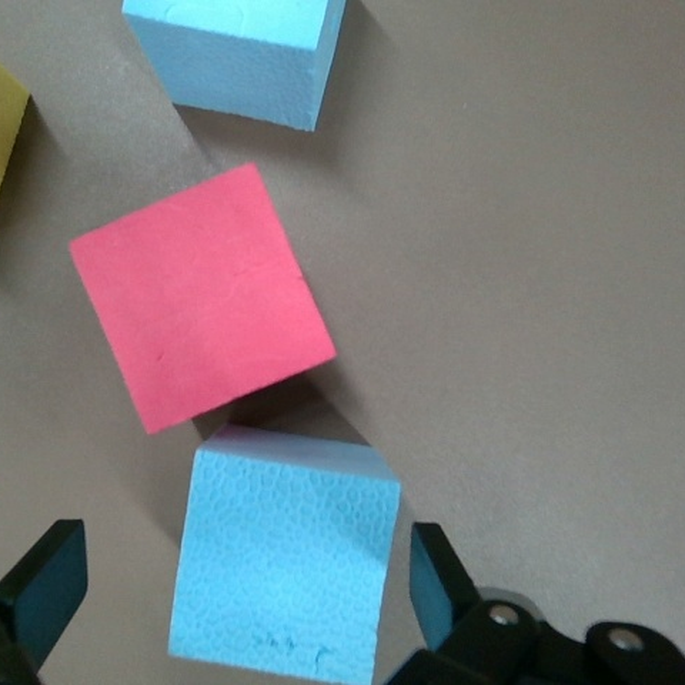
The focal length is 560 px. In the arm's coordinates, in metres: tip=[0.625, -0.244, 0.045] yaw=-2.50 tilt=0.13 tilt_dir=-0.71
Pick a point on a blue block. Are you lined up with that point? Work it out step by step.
Blue block: pixel (288, 513)
Spot straight below the gripper: (248, 557)
Error right in the picture ≈ 0.013 m
Error up in the picture ≈ 0.015 m
Picture right, in the arm's axes = (cos(yaw), sin(yaw)) = (cos(-2.50), sin(-2.50)) = (-0.801, -0.598)
Picture up, in the arm's axes = (-sin(yaw), cos(yaw)) = (0.598, -0.801)
Move = error right × picture right + error up × picture up = 0.013 × (-0.801, -0.598) + 0.015 × (0.598, -0.801) = (-0.001, -0.020) m
Goal = tip + move = (0.625, -0.244) + (-0.001, -0.020) = (0.624, -0.264) m
Distance to move = √((-0.001)² + (-0.020)²) = 0.02002 m
Lined up (within 0.02 m)? 0.02002 ≥ 0.02, so no
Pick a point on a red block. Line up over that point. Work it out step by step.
Red block: pixel (200, 296)
Spot straight below the gripper: (248, 557)
Error right in the picture ≈ -0.011 m
Error up in the picture ≈ 0.077 m
Picture right, in the arm's axes = (cos(yaw), sin(yaw)) = (cos(-2.50), sin(-2.50)) = (-0.801, -0.598)
Picture up, in the arm's axes = (-sin(yaw), cos(yaw)) = (0.598, -0.801)
Move = error right × picture right + error up × picture up = -0.011 × (-0.801, -0.598) + 0.077 × (0.598, -0.801) = (0.055, -0.055) m
Goal = tip + move = (0.625, -0.244) + (0.055, -0.055) = (0.680, -0.299) m
Distance to move = √(0.055² + (-0.055)²) = 0.078 m
Already lined up (within 0.02 m)? 0.078 ≥ 0.02, so no
